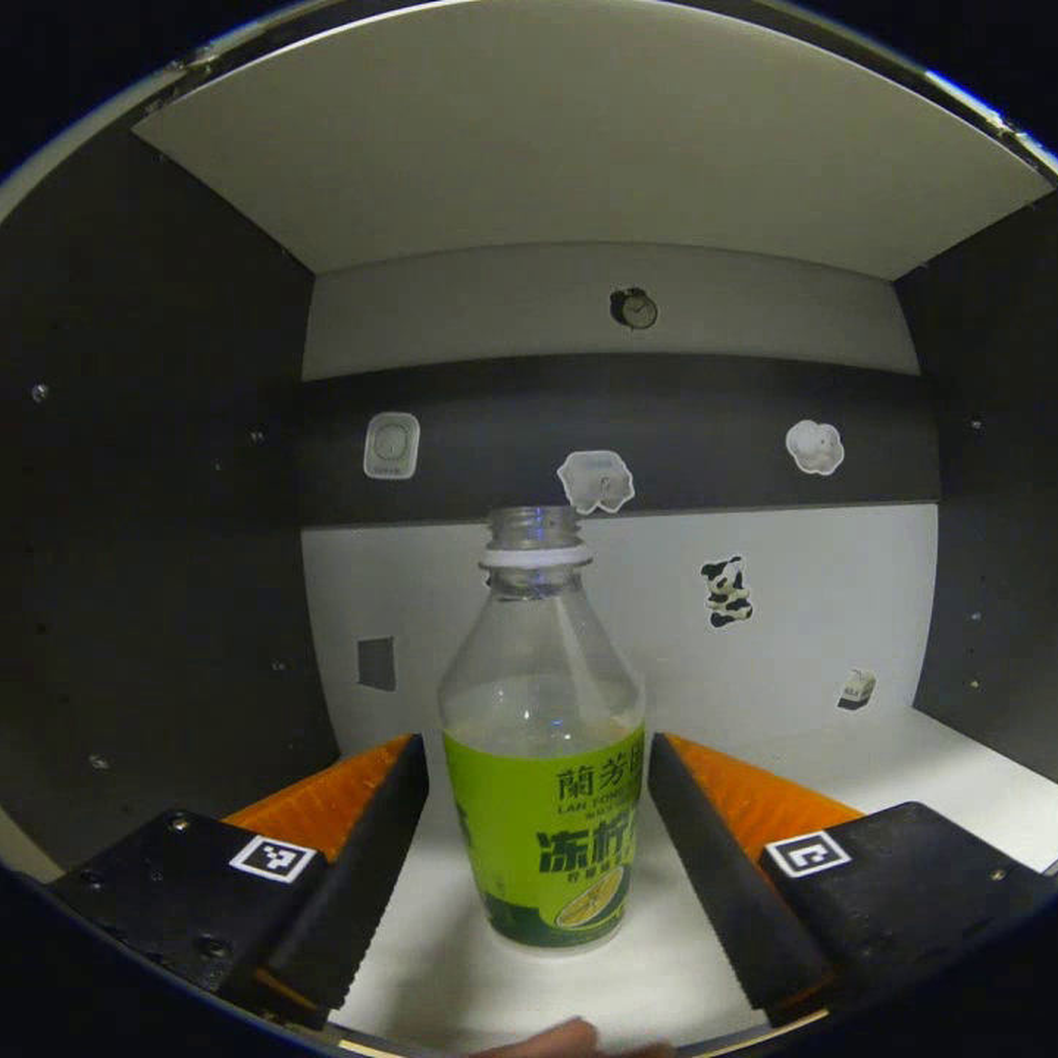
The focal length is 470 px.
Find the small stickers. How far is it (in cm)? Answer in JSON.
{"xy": [597, 479], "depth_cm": 27.4}
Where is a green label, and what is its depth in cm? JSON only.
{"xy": [547, 844], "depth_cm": 10.5}
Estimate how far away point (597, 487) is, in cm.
27.4
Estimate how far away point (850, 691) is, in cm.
28.3
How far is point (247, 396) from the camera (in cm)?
22.1
